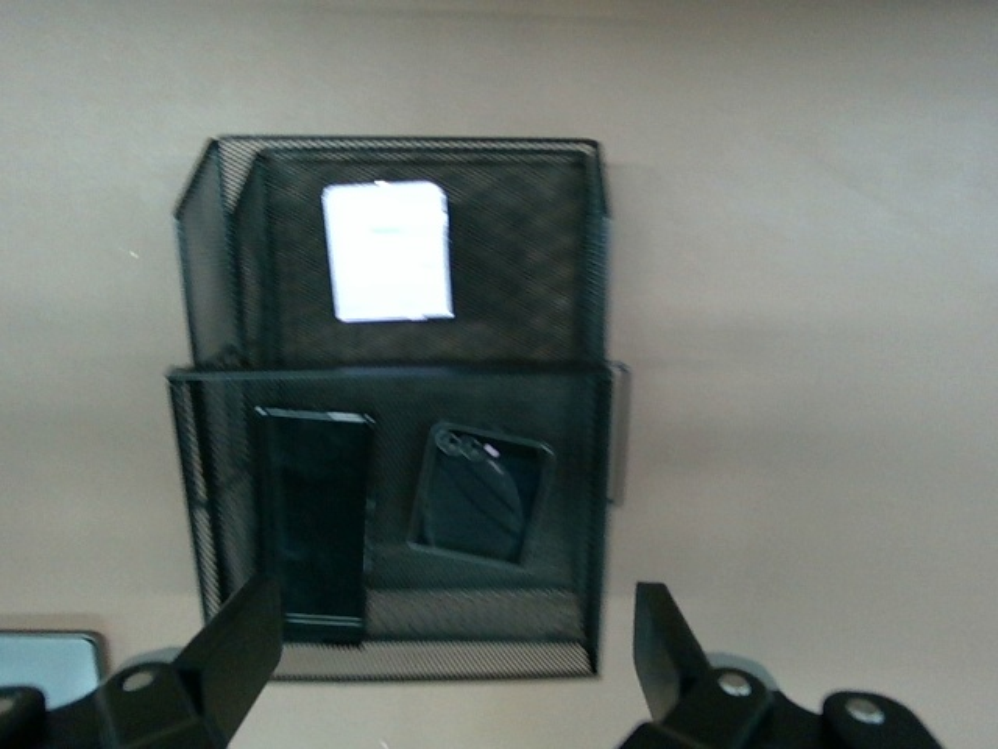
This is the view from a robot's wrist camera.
The lateral correction needed for the long slim black phone seen at (x=317, y=451) is to the left.
The approach depth from the fingertips to the long slim black phone seen at (x=317, y=451) is about 30.8cm.
